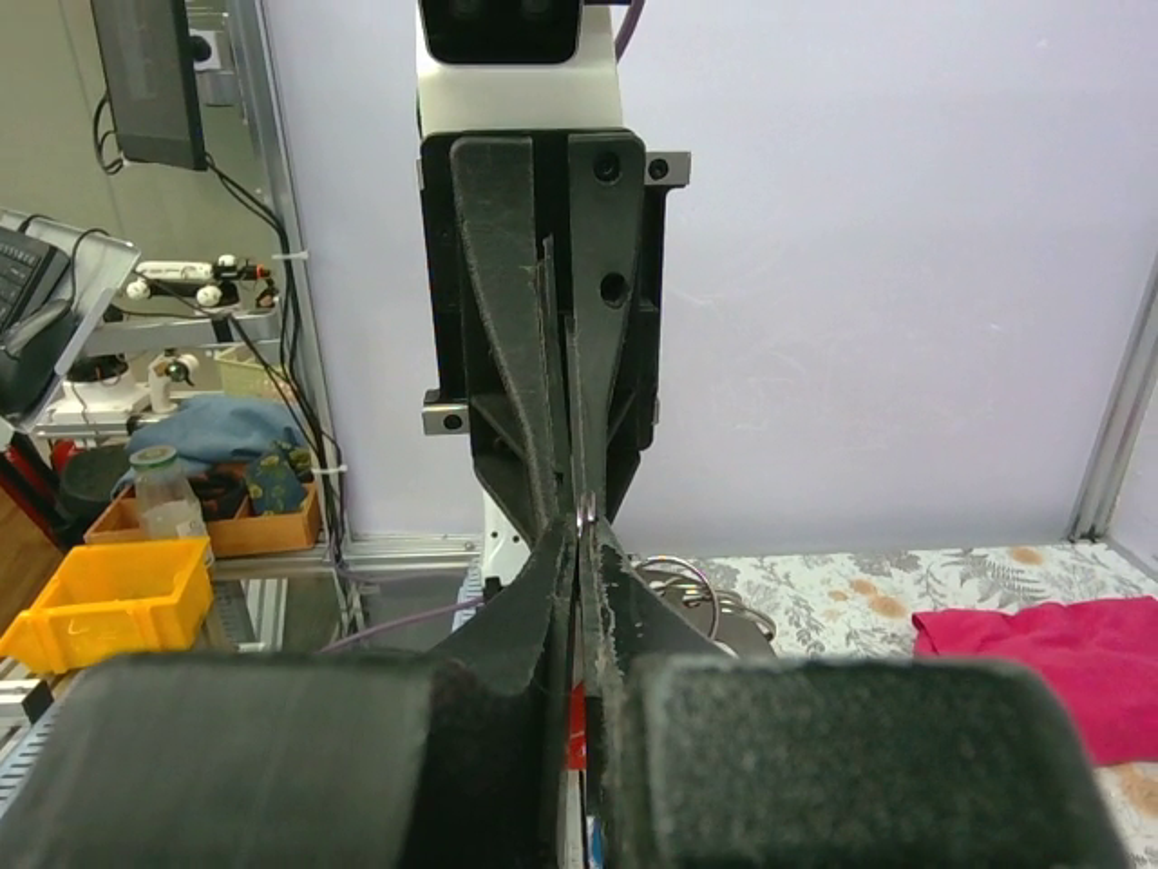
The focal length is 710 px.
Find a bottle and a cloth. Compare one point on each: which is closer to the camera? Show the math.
Bottle: pixel (167, 502), depth ~ 79.7 cm
Cloth: pixel (1095, 650), depth ~ 68.7 cm
Compare the depths: 68.7 < 79.7
Closer: cloth
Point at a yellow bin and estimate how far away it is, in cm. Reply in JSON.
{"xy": [151, 574], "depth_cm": 78.1}
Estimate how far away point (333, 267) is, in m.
0.788
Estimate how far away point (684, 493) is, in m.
0.931
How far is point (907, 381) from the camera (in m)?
0.885
